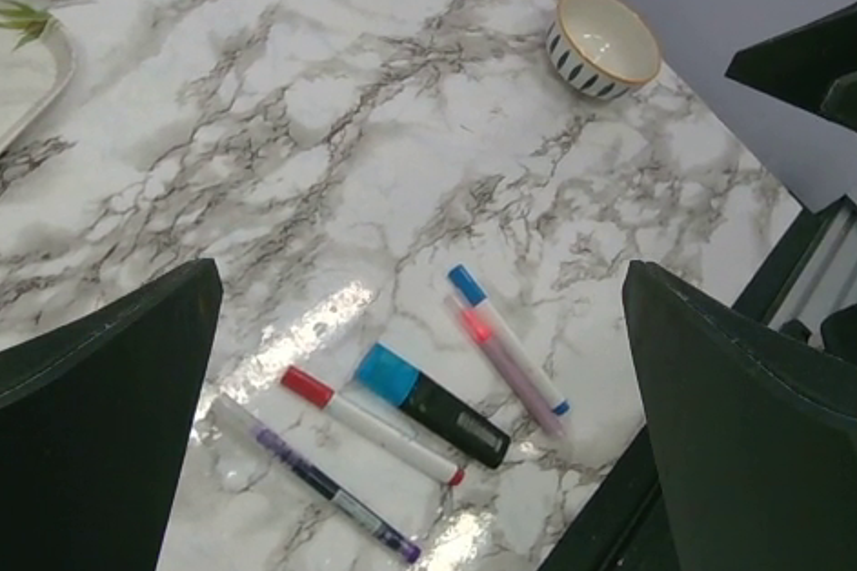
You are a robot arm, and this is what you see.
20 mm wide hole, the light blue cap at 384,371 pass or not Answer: no
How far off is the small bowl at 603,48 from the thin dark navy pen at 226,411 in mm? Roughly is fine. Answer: around 475 mm
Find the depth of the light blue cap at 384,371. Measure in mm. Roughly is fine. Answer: around 428 mm
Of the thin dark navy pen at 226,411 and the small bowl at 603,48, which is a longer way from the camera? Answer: the small bowl
